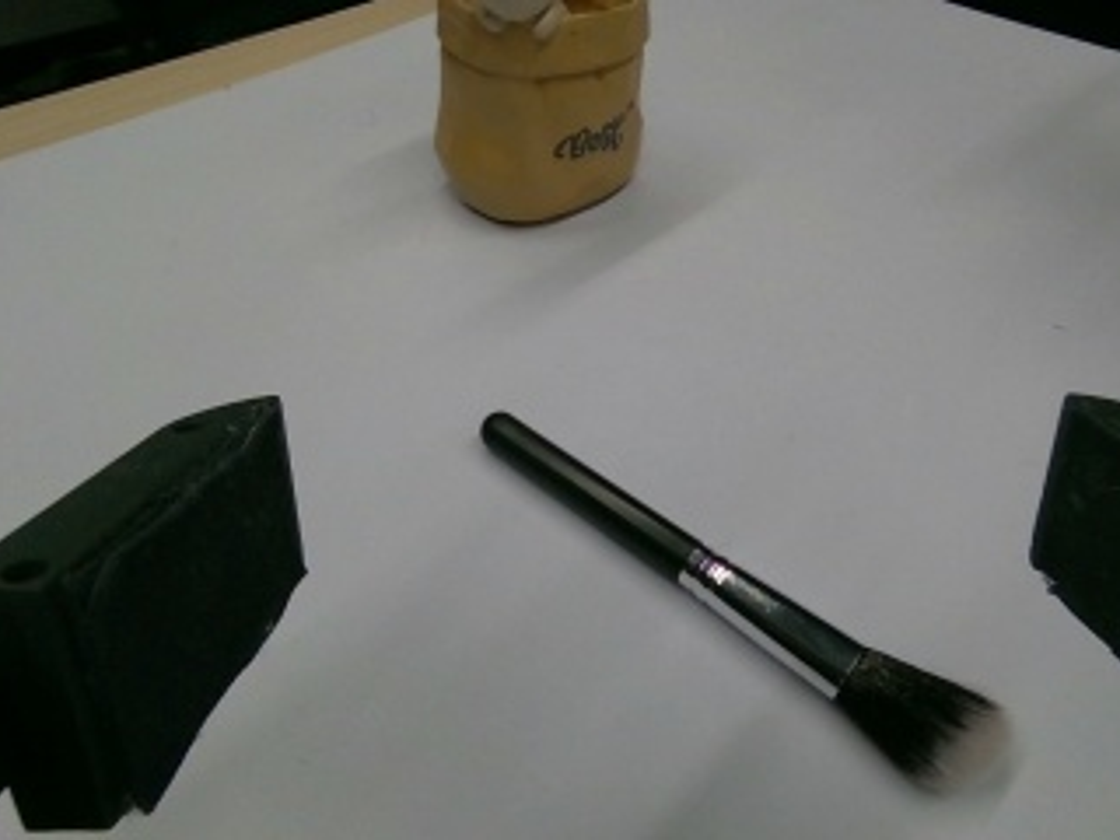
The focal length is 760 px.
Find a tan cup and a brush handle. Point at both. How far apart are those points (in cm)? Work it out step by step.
Tan cup: pixel (537, 106), depth: about 26.5 cm
Brush handle: pixel (820, 656), depth: about 17.2 cm
Gap in the image plane: about 17.9 cm
Depth gap = 26.5 - 17.2 = 9.3 cm
Total distance = sqrt(gap in the image plane^2 + depth gap^2) = sqrt(17.9^2 + 9.3^2) = 20.2 cm
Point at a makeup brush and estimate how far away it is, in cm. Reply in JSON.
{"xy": [939, 729], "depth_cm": 15.9}
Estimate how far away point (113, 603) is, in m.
0.06
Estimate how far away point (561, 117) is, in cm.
27.0
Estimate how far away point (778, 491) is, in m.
0.22
